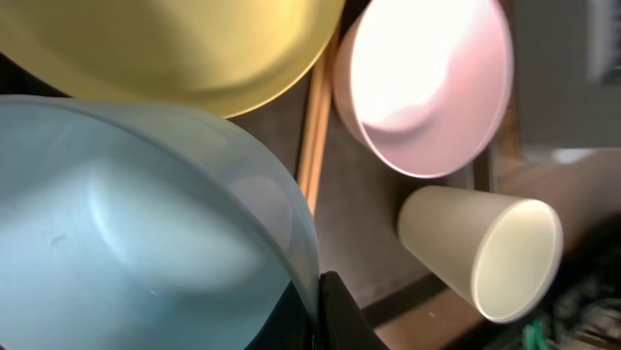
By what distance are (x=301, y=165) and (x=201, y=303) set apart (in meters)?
0.100

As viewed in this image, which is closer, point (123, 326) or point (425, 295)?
point (123, 326)

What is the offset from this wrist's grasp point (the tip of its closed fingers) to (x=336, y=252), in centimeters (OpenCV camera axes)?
(1.8, 2.3, 14.1)

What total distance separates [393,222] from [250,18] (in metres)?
0.177

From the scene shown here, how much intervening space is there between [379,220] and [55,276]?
19.7 centimetres

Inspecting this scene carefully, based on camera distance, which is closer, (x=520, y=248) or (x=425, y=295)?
(x=520, y=248)

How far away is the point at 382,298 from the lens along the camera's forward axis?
0.867 feet

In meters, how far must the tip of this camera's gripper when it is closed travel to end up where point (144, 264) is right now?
0.091

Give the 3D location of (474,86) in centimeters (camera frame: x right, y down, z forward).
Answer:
(11.3, -6.3, 21.9)

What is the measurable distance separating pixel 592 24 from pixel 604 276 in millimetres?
292

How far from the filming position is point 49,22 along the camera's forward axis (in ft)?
0.480

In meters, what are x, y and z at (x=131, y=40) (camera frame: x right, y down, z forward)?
(-0.093, -0.069, 0.159)

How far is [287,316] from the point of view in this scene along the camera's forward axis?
0.222 feet

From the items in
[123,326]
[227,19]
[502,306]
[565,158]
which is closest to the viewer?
[123,326]

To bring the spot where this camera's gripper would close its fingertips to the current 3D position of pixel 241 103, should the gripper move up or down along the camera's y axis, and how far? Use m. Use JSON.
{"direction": "up", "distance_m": 0.074}

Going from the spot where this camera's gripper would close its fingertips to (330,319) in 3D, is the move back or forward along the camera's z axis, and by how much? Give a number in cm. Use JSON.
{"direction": "back", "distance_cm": 2.9}

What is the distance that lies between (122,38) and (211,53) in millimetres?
43

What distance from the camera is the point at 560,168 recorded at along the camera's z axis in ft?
1.075

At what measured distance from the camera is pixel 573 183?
341 millimetres

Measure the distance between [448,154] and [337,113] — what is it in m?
0.080

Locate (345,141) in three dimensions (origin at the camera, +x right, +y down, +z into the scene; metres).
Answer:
(0.023, -0.024, 0.222)

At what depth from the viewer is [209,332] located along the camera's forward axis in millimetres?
148

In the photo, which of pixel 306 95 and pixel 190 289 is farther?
pixel 306 95

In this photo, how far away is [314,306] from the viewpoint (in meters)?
0.071

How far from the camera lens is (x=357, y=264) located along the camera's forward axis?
0.247 m

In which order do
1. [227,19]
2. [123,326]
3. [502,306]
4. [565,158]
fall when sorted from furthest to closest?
[565,158] → [502,306] → [227,19] → [123,326]

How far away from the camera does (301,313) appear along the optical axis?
7.1 cm
